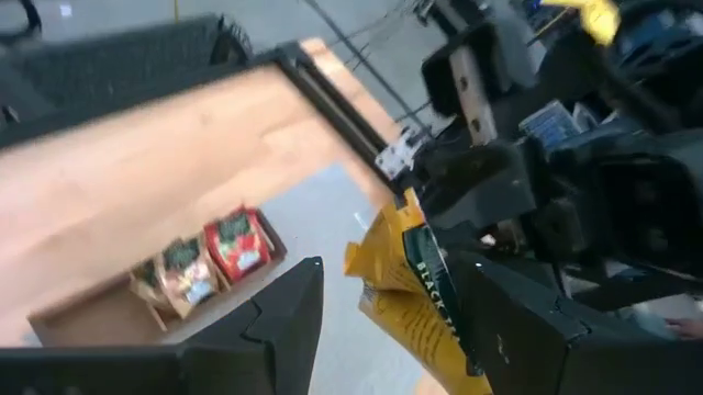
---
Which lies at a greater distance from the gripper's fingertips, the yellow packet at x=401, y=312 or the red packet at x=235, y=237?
red packet
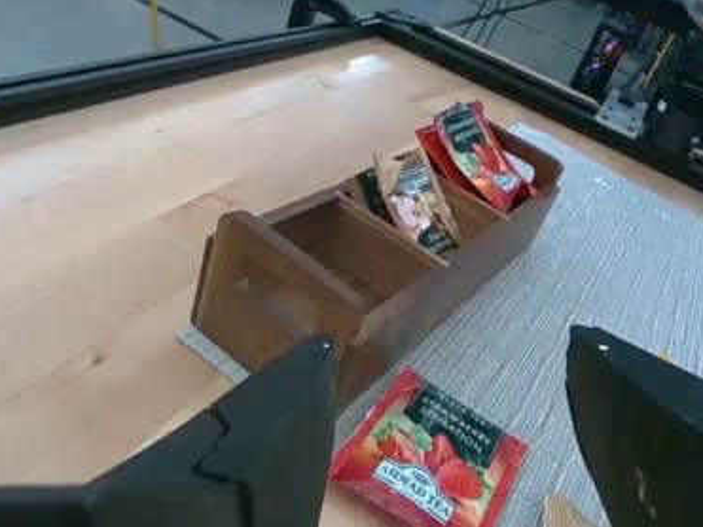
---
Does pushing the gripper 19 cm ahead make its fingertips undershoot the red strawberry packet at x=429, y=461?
No
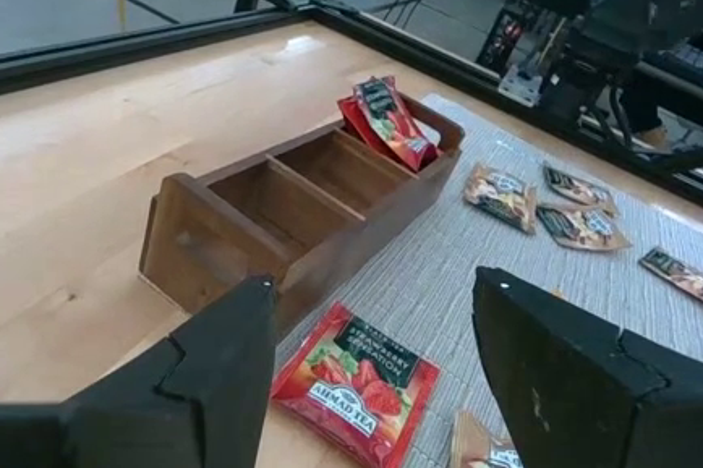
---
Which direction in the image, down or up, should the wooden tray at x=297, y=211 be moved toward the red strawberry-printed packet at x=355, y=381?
down
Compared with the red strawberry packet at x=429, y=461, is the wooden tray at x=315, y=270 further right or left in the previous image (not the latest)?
left
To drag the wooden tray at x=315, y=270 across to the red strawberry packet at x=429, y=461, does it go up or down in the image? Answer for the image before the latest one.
down
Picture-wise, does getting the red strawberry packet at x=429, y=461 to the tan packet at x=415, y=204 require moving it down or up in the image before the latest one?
up
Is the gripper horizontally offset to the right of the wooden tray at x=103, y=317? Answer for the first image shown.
Yes
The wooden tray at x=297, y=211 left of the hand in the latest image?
Yes
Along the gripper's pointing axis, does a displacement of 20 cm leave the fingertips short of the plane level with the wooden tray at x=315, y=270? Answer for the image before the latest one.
No
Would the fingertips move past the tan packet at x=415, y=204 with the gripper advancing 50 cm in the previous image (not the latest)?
Yes
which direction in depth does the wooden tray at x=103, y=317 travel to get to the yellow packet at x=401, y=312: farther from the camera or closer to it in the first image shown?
closer
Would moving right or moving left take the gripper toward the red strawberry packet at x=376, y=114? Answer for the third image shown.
right
